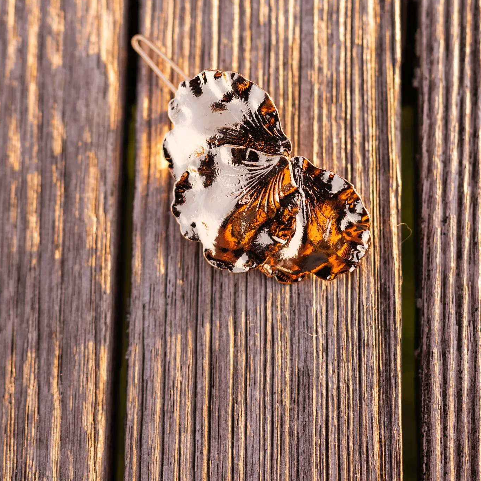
The longest measurement of the metal hair clip at pixel (x=253, y=183) is around 2.9 in.
From the lens, the metal hair clip at pixel (x=253, y=183) is about 5.8 in away.
